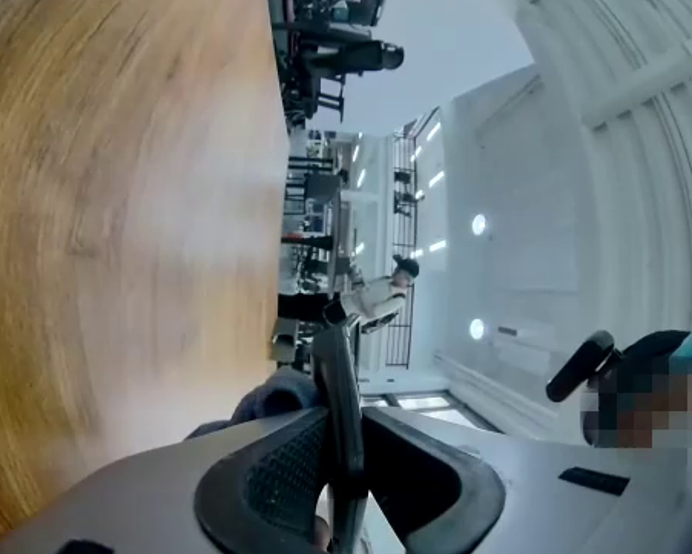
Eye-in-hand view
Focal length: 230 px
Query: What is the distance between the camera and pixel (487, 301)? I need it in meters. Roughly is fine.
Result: 5.39 m.
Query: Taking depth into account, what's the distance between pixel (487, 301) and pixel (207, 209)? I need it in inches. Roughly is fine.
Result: 252 in.
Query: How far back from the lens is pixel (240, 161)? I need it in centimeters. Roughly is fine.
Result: 36 cm.
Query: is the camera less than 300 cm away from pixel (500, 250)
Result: No.
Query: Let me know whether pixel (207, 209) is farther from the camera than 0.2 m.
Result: Yes.
